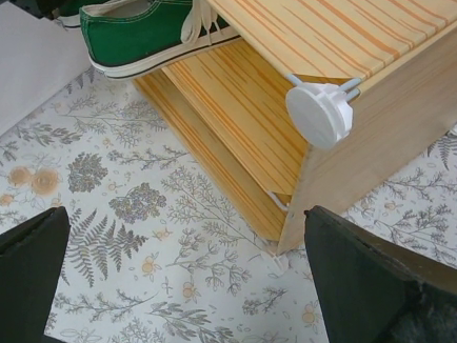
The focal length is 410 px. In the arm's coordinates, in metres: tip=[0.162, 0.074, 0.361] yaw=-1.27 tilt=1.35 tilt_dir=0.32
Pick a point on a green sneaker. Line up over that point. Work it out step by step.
Green sneaker: at (142, 32)
Going straight down, the gripper lands at: (221, 325)
Gap right in the picture ≈ -0.060 m
Gap up in the picture ≈ 0.254 m
Picture right, in the arm's axes = (cos(yaw), sin(yaw)) = (cos(-1.27), sin(-1.27)) = (0.296, -0.955)
Picture up, in the arm's axes = (-sin(yaw), cos(yaw)) = (0.955, 0.296)
Move = gap right × picture right + gap up × picture up = -0.060 × (0.296, -0.955) + 0.254 × (0.955, 0.296) = (0.225, 0.132) m
New position = tip + move = (0.162, 0.074) + (0.225, 0.132) = (0.387, 0.206) m
Distance to move = √(0.225² + 0.132²) = 0.261 m
Lined up already (within 0.02 m)? 0.261 ≥ 0.02, so no
